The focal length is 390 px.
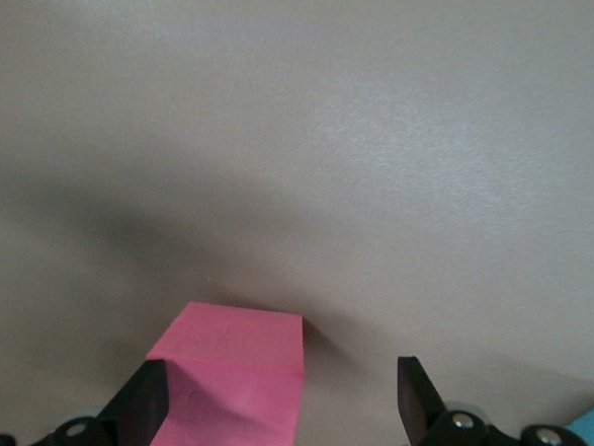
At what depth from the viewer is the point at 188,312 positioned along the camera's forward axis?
0.186m

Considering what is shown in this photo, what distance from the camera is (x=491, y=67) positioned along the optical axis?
0.610 ft

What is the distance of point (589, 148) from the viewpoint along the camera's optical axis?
18.8 centimetres

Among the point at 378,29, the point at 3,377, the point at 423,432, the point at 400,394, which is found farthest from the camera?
the point at 3,377

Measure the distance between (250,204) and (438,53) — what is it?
0.385ft

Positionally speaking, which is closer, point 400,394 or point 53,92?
point 400,394

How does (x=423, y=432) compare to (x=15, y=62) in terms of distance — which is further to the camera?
(x=15, y=62)

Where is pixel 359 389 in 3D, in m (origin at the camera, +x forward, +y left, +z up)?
(0.205, -0.033, -0.088)

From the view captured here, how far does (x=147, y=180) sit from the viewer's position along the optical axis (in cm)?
19.6

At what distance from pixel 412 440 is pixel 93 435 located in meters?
0.094

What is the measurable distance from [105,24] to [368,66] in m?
0.128

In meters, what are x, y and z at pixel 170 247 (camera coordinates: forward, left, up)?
(0.199, 0.064, -0.012)

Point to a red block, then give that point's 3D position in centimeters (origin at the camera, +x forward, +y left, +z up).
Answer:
(231, 391), at (14.4, 2.4, -6.2)

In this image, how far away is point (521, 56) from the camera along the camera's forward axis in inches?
7.28

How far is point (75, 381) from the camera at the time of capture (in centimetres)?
20.7

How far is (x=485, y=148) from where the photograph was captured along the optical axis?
0.190m

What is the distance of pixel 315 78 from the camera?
189 millimetres

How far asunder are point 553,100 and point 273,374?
182mm
